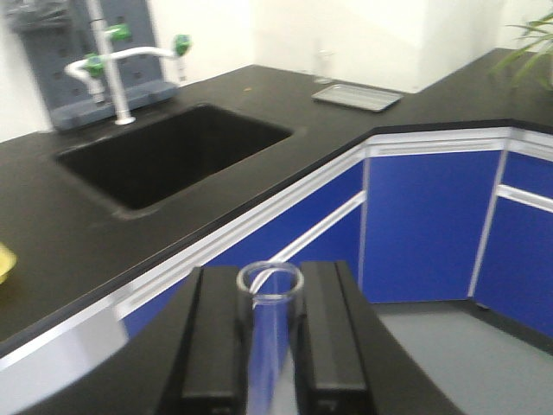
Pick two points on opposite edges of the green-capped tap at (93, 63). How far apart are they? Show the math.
Actual size ≈ 5.0 cm
Endpoints: (93, 54), (93, 77)
Size in pixels = 77 − 54 = 23 px
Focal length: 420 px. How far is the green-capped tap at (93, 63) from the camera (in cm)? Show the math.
Distance from the camera = focal length × actual size ÷ size in pixels = 420 × 5.0 ÷ 23 = 91.3 cm
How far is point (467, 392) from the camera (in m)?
1.294
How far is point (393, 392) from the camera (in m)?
0.071
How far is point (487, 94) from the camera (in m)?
1.275
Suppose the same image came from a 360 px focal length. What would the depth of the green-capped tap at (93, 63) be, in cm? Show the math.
Distance from the camera = focal length × actual size ÷ size in pixels = 360 × 5.0 ÷ 23 = 78.3 cm
